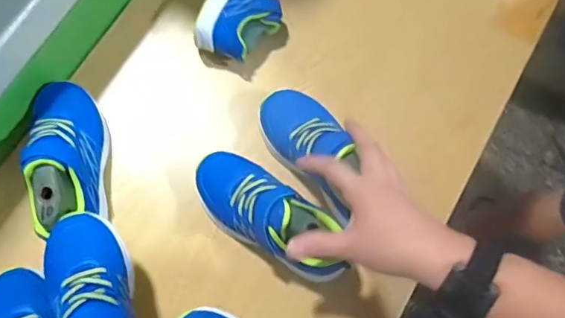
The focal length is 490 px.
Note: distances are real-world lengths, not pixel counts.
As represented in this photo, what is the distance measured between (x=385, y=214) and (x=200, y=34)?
0.299 m

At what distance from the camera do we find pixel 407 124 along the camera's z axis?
61.4cm

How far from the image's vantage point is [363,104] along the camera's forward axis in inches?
24.14

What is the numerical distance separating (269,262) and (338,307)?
0.287 feet

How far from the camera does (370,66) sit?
0.622 m

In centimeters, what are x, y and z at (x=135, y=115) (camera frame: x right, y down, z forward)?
(-17.8, -5.2, 58.1)

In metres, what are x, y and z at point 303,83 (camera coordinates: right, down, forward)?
(0.025, -0.093, 0.604)

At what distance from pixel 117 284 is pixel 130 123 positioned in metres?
0.213

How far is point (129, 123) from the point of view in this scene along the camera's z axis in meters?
0.576

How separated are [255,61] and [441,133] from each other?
24.3cm

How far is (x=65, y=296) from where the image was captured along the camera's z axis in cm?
41.5

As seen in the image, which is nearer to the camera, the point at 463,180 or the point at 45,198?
the point at 45,198

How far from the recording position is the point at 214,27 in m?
0.557

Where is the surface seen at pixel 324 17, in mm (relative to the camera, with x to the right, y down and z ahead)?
(53, -181, 628)

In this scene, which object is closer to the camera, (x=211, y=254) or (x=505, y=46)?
(x=211, y=254)

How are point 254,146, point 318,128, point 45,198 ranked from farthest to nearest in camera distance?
1. point 254,146
2. point 318,128
3. point 45,198

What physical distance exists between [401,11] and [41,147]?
17.98 inches

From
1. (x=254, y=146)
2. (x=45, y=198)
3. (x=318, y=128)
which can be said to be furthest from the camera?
(x=254, y=146)

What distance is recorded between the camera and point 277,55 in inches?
24.00

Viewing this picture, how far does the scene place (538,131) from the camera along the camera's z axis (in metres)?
1.380

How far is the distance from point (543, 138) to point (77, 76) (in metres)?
1.243

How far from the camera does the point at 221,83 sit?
1.963ft

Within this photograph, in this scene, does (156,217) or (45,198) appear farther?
(156,217)
